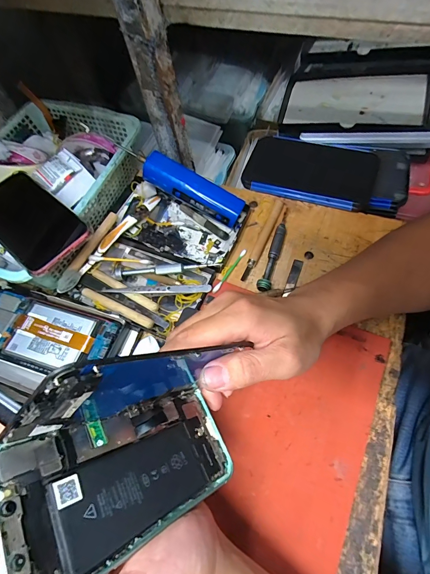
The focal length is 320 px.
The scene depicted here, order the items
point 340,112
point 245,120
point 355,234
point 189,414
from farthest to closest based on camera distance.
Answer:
point 245,120 > point 340,112 > point 355,234 > point 189,414

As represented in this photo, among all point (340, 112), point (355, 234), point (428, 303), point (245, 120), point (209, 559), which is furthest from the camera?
point (245, 120)

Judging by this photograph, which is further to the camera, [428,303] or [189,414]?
[428,303]

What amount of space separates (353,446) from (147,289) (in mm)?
265

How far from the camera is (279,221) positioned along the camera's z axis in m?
0.411

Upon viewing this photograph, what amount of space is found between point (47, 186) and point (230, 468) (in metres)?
0.368

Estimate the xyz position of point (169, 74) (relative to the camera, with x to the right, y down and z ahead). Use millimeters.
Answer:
(-45, -215, 324)

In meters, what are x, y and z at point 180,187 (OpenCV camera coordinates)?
(-0.042, -0.123, 0.392)

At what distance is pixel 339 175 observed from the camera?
454 mm

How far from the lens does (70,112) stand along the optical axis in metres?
0.452

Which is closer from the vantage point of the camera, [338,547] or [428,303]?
[338,547]

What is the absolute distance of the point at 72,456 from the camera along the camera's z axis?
0.568 ft

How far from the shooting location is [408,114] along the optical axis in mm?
419

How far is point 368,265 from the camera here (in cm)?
28.9

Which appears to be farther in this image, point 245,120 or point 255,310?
point 245,120

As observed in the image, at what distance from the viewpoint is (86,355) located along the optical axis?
0.333 meters

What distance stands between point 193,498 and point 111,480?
0.194 ft

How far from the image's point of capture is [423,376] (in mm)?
449

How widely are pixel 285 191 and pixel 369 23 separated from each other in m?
0.197

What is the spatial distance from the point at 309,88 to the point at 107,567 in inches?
22.71

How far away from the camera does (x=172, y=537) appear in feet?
0.559

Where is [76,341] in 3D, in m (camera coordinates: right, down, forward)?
(-0.144, 0.057, 0.336)

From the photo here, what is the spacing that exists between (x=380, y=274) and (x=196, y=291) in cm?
19.3
